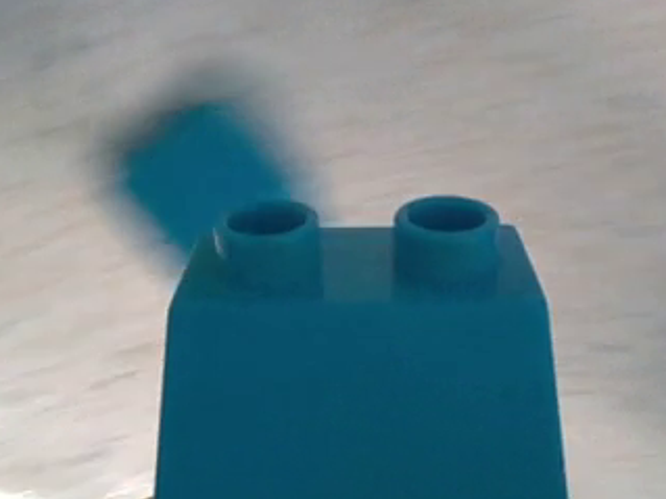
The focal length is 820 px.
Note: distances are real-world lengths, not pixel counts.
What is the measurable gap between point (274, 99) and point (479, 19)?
0.190 feet

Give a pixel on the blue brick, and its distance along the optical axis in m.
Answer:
[358, 454], 0.061 m

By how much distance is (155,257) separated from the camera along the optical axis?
187mm

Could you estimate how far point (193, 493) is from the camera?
0.198 feet

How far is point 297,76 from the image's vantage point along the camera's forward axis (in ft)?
0.625

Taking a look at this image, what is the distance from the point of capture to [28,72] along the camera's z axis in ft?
0.553

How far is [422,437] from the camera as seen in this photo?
62 millimetres

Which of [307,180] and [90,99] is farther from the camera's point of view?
[307,180]

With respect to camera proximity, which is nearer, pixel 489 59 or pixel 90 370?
pixel 90 370

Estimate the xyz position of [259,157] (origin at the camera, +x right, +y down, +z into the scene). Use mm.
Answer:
(-15, -19, 167)

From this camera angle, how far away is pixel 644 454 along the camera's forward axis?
10.32 inches

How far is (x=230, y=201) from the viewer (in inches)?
6.43

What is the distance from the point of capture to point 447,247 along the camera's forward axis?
6.8 centimetres

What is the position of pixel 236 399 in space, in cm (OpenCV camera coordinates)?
(-0.7, 1.2, 6.3)

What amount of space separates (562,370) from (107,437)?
131 mm

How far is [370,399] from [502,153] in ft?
0.537

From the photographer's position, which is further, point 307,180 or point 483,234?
point 307,180

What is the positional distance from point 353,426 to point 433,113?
0.154 metres
